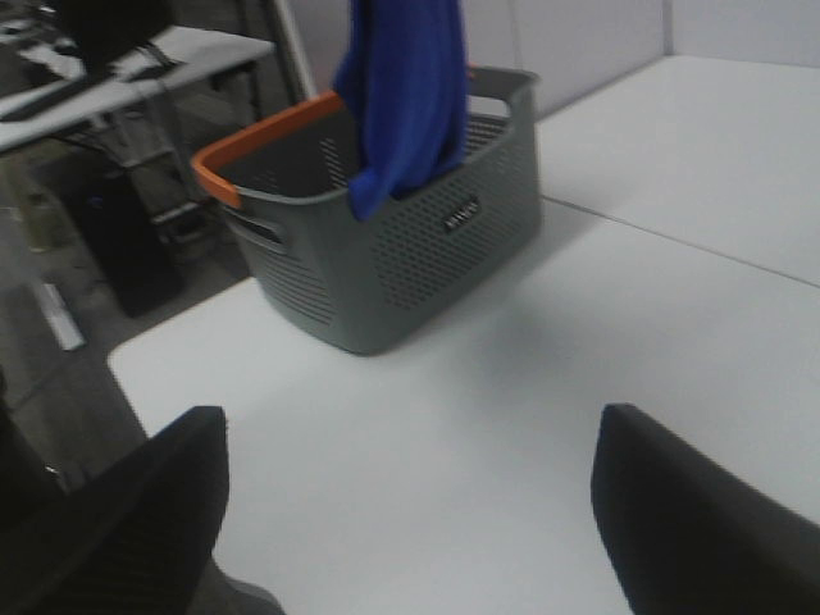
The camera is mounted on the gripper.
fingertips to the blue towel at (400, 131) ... 415 mm
